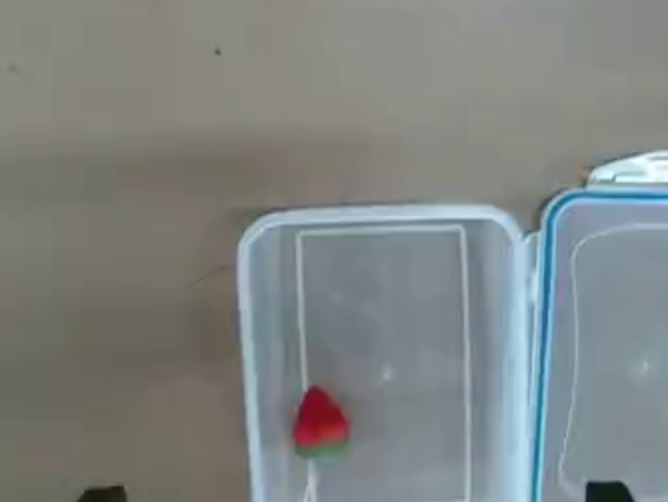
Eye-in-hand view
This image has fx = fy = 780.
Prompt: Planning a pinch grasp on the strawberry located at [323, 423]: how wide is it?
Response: roughly 2.9 cm

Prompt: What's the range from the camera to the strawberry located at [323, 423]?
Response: roughly 41.2 cm

